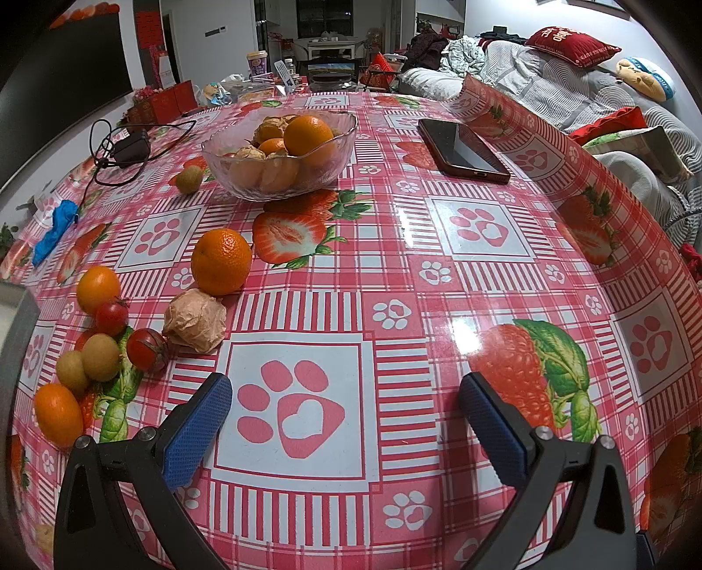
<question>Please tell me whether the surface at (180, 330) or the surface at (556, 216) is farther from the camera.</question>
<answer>surface at (556, 216)</answer>
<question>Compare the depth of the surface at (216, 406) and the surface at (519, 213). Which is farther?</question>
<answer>surface at (519, 213)</answer>
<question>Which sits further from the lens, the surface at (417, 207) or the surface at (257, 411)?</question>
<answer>surface at (417, 207)</answer>
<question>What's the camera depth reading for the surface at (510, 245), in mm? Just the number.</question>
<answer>166</answer>
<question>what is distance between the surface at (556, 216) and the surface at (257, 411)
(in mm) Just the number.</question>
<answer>283</answer>
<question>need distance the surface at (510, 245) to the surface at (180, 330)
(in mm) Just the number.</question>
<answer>212</answer>
